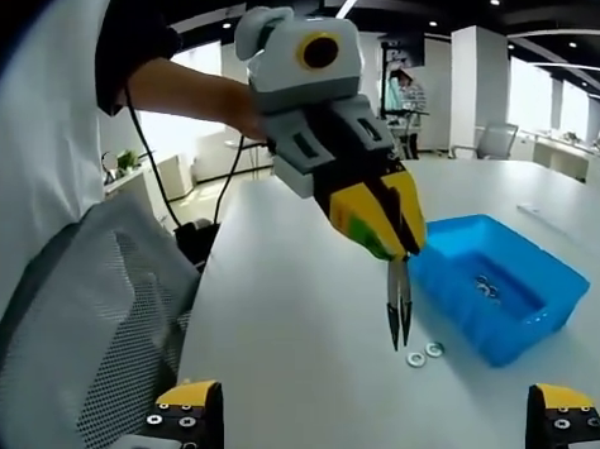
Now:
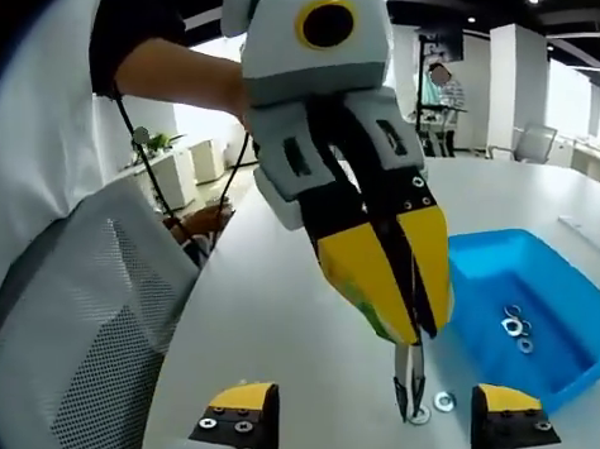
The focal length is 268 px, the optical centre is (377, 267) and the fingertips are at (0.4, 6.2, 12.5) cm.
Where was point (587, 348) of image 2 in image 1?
[543, 300]
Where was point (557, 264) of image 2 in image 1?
[515, 240]
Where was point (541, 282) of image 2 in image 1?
[502, 257]
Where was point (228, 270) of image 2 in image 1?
[226, 271]
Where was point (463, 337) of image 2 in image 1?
[442, 301]
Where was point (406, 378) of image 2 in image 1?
[397, 300]
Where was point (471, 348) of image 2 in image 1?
[449, 308]
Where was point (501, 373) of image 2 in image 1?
[475, 324]
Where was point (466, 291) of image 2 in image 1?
[441, 267]
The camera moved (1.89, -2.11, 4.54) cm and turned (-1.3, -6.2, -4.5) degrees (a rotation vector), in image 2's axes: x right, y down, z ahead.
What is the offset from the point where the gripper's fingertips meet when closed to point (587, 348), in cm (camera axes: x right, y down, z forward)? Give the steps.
In image 1: (543, 300)
Lens distortion: too large to triangulate
Estimated depth: about 17.0 cm
Right of the camera: about 18.1 cm
Down from the camera: about 7.0 cm
From the fingertips = (right, down, depth) - fingertips = (18.1, 7.0, 17.0) - (0.4, 6.2, 12.5) = (17.7, 0.8, 4.5) cm
Between the fingers? no
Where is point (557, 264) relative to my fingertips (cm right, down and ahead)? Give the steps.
In image 1: (515, 240)
Lens distortion: too large to triangulate
Estimated depth: about 21.0 cm
Right of the camera: about 16.9 cm
Down from the camera: about -0.2 cm
From the fingertips = (right, down, depth) - fingertips = (16.9, -0.2, 21.0) - (0.4, 6.2, 12.5) = (16.5, -6.4, 8.5) cm
Between the fingers? no
